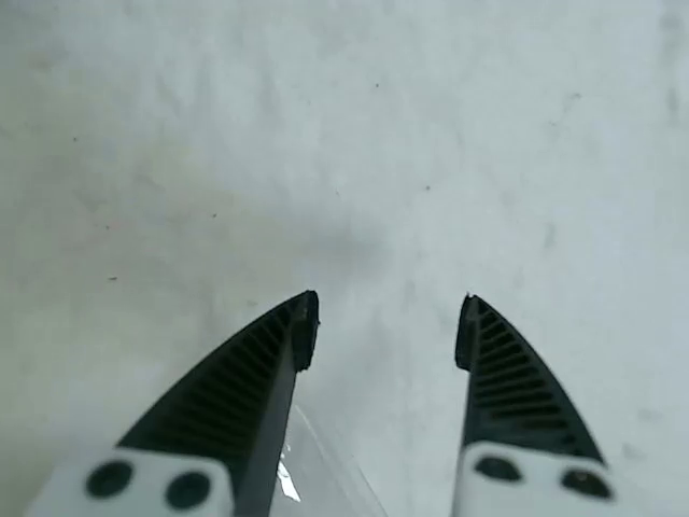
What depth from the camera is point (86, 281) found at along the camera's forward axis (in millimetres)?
172

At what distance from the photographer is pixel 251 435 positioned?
88mm

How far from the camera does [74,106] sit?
0.544ft

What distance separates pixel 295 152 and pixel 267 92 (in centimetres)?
2.3

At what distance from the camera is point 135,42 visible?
0.166 metres

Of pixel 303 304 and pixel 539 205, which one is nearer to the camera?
pixel 303 304

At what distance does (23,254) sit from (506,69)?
186mm

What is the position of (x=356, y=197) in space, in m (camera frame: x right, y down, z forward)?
(0.001, -0.023, 0.184)

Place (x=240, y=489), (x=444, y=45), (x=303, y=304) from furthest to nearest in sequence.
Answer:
(x=444, y=45)
(x=303, y=304)
(x=240, y=489)

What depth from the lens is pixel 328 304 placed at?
188 mm

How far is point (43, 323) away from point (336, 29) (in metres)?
0.147

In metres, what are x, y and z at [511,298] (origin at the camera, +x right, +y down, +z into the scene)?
(0.064, 0.016, 0.198)

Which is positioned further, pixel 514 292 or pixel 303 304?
pixel 514 292

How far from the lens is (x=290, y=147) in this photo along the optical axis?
0.585ft

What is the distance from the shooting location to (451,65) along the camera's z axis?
0.596ft

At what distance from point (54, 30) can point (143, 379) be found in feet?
0.409

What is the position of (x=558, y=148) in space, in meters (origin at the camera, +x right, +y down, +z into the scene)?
(0.080, -0.043, 0.191)

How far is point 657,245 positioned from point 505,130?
80 millimetres

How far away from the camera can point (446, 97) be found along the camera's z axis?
0.601 ft

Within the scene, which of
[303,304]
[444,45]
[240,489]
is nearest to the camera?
[240,489]

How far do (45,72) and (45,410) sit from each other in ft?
0.390

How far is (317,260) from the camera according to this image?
0.607ft

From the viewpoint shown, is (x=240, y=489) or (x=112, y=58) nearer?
(x=240, y=489)
